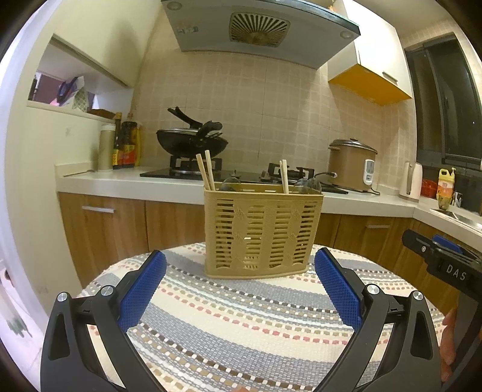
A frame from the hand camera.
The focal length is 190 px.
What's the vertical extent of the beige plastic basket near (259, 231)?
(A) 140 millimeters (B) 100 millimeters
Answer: A
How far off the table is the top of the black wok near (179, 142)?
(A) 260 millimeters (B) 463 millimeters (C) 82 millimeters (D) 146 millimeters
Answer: A
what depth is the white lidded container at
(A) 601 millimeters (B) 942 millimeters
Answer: A
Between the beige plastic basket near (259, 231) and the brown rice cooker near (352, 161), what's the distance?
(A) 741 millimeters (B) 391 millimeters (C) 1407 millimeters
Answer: A
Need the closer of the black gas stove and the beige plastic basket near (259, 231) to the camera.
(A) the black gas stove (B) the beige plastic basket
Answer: B
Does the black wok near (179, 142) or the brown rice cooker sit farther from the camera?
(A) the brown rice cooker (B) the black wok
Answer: A
